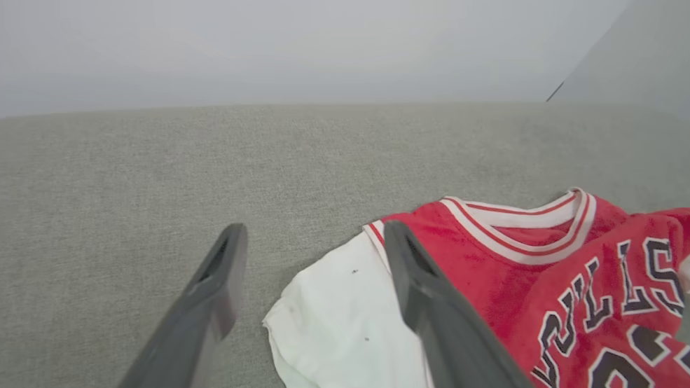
Which object lies further away from the lens, point (478, 258) or the white sleeve at (340, 330)? point (478, 258)
Which object lies further away from the lens, point (37, 38) or point (59, 287)? point (37, 38)
Which object lies further away from the lens, point (517, 53) or point (457, 275)? point (517, 53)
